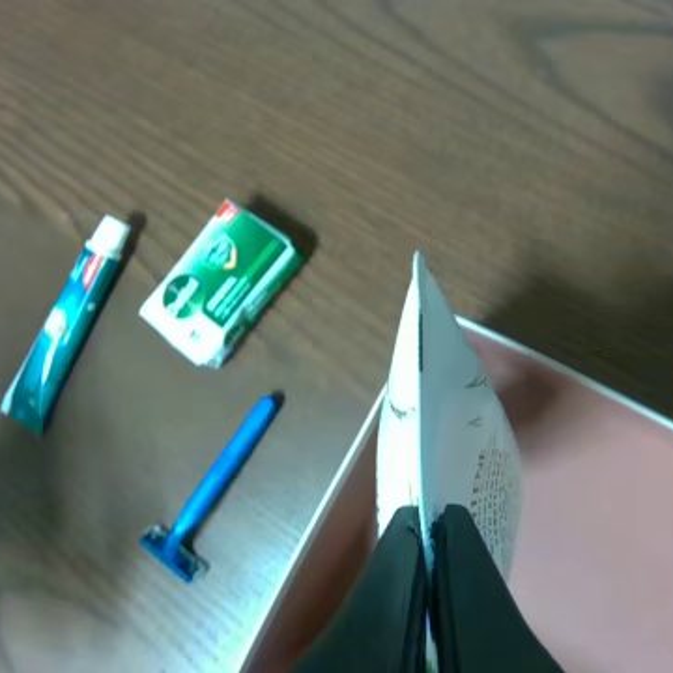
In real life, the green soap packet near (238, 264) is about 8.9cm long.
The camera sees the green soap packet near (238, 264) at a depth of 35.0cm.
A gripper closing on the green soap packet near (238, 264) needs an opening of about 5.6cm.
